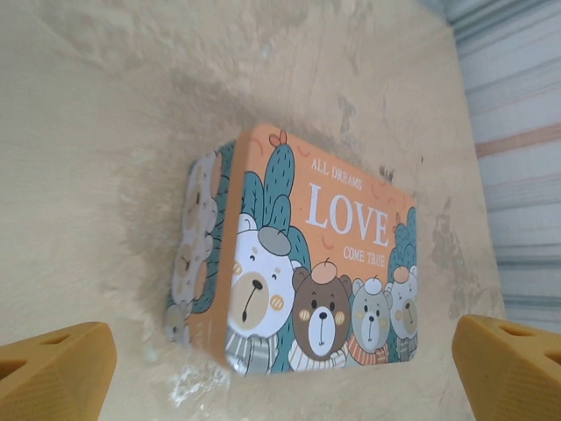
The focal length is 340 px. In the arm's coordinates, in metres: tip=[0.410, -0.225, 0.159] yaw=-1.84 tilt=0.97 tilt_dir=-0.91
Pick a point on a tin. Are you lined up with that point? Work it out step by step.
Tin: pixel (334, 219)
Spot straight below the gripper: (120, 314)
Offset right in the image ≈ 0.097 m
Offset up in the image ≈ 0.058 m
Image right, in the arm's axes = (cos(yaw), sin(yaw)) = (cos(-1.84), sin(-1.84)) = (-0.266, -0.964)
Image up, in the arm's axes = (-sin(yaw), cos(yaw)) = (0.964, -0.266)
Move = offset right × image right + offset up × image up = 0.097 × (-0.266, -0.964) + 0.058 × (0.964, -0.266) = (0.030, -0.109) m
Goal = tip + move = (0.410, -0.225) + (0.030, -0.109) = (0.440, -0.334) m
Distance to move = √(0.030² + (-0.109)²) = 0.113 m
Lined up (within 0.02 m)? 0.113 ≥ 0.02, so no
